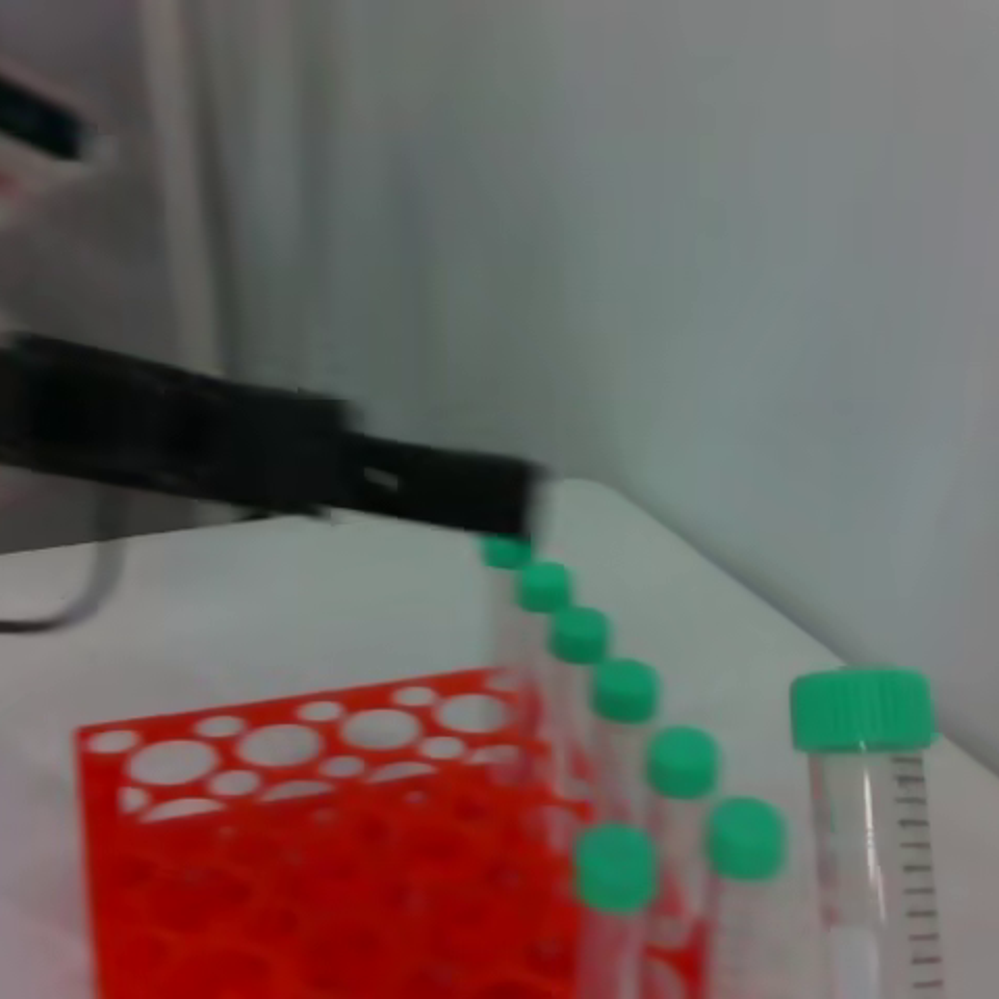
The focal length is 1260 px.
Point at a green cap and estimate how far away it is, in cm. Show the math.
Pixel: (612, 854)
Edge pixels: (616, 825), (616, 912)
Span in pixels = 912 - 825 = 87 px
True span ≈ 2.0 cm
Depth = focal length * true span / span in pixels = 1260 * 2.0 / 87 = 29.0 cm
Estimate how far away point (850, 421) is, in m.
0.580
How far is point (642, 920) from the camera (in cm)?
30.1
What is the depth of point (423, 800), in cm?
43.3
